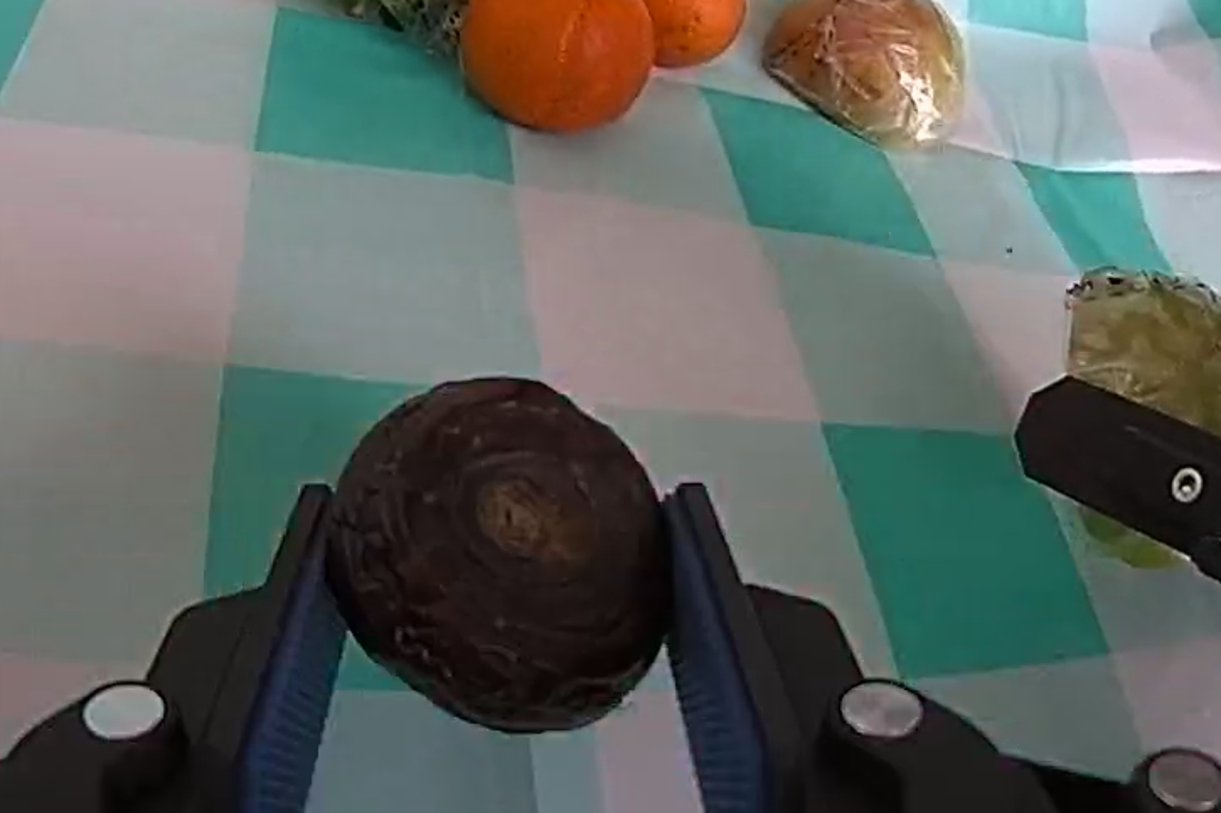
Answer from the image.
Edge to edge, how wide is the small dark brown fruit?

39mm wide.

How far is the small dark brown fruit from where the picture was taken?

The small dark brown fruit sits about 102mm away.

